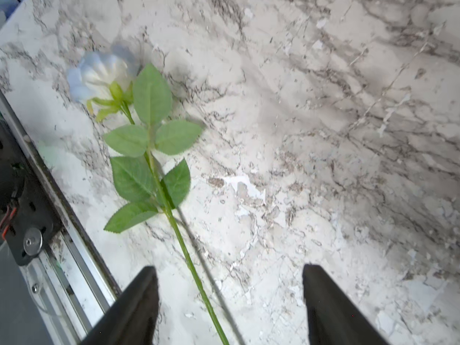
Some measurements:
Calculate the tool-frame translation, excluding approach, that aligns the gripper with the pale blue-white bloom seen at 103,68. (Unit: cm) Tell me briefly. Go 12.3 centimetres to the left and 3.9 centimetres up.
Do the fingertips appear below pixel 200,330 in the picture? No.
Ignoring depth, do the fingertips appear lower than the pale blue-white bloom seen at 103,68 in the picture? Yes.
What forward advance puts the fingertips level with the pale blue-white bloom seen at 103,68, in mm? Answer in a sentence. Only counting the approach direction, the pale blue-white bloom seen at 103,68 is forward of the fingertip plane by 188 millimetres.
